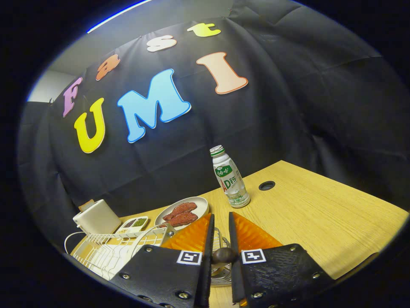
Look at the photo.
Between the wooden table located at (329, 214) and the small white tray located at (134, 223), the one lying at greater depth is the small white tray.
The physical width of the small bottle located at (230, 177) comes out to 6cm.
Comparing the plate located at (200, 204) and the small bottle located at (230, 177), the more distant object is the plate.
